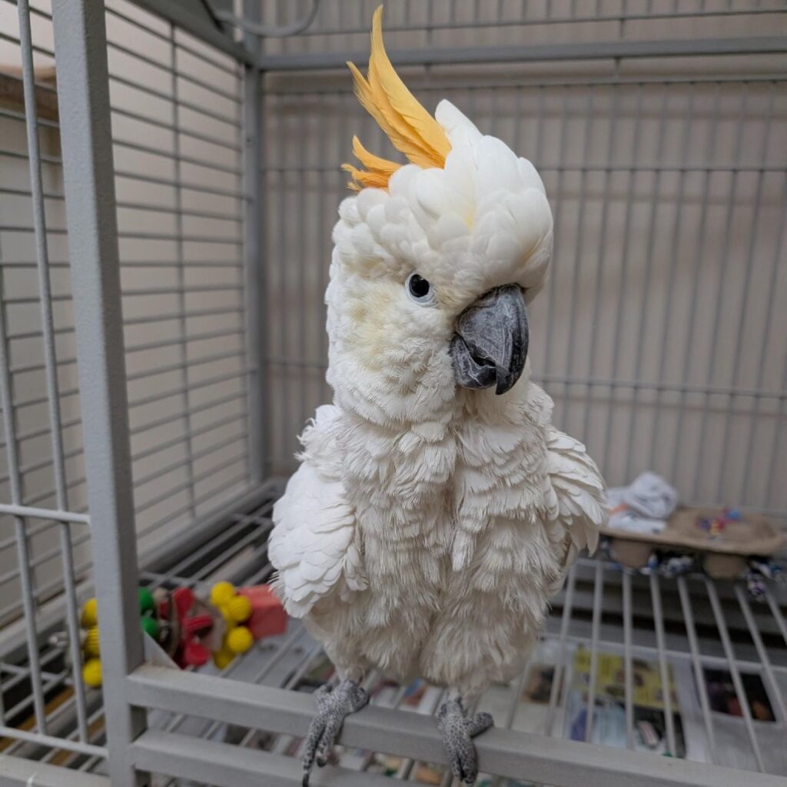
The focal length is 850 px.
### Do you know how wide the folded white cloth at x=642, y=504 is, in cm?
Around 7.9 cm, I'd say.

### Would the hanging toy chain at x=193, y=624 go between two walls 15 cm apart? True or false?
true

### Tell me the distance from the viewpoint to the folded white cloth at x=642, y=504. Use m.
It's roughly 0.949 m from the lens.

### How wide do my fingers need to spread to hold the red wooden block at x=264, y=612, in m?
Approximately 0.039 m.

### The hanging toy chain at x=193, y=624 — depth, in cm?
It's roughly 78.0 cm from the lens.

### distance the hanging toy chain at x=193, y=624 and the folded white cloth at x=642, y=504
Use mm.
498 mm

